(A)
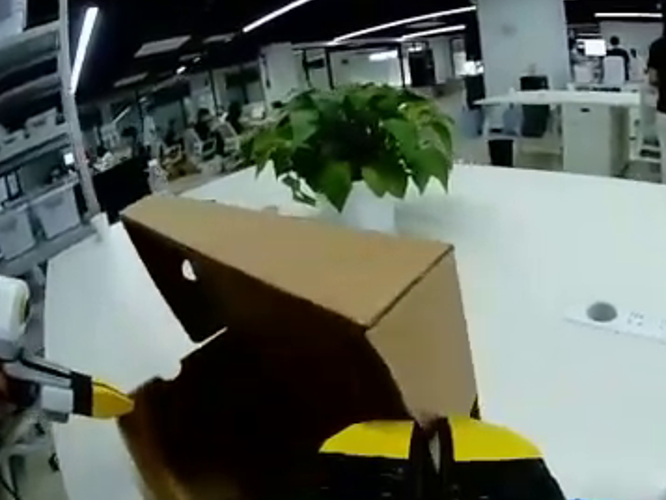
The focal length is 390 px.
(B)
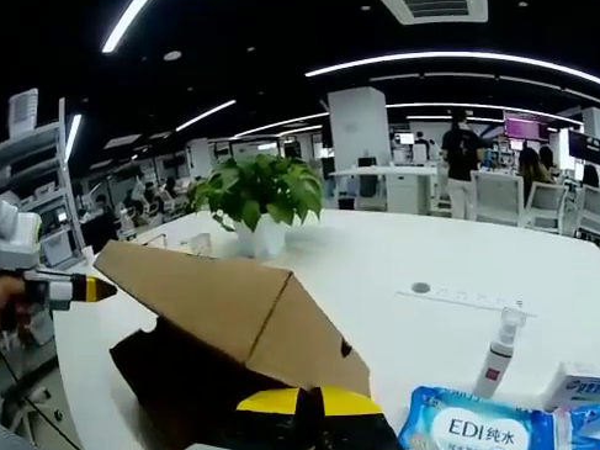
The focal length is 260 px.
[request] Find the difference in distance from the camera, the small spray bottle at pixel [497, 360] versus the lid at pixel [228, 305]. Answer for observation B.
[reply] about 82mm
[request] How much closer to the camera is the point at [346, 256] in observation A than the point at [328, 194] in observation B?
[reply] 4731mm
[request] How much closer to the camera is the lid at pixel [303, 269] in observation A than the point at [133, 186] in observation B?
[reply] 5215mm
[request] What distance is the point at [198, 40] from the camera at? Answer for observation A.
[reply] about 5396mm
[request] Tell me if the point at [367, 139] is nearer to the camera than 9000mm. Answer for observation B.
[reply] yes
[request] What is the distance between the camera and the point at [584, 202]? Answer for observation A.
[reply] about 693mm
